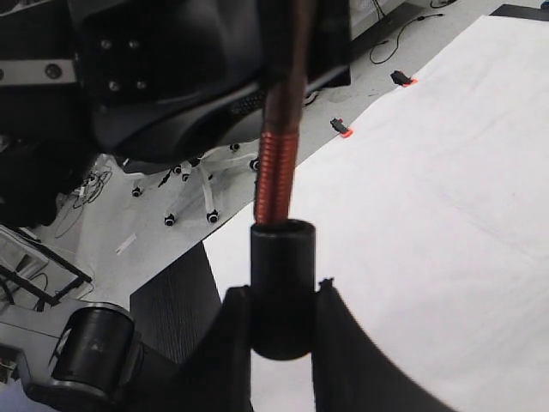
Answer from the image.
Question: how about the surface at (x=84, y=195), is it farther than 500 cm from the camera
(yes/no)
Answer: no

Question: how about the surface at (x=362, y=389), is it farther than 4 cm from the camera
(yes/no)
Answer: yes

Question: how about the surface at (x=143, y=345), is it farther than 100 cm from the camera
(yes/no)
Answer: no

